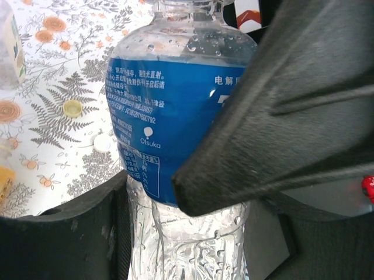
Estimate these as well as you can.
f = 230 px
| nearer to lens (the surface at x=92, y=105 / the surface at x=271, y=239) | the surface at x=271, y=239 |
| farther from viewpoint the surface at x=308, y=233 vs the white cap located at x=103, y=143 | the white cap located at x=103, y=143 |
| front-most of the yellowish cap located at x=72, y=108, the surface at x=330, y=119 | the surface at x=330, y=119 |
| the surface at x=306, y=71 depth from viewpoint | 6 centimetres |
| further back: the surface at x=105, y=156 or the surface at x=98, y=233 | the surface at x=105, y=156 |
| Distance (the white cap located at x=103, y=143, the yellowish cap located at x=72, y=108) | 8 centimetres |
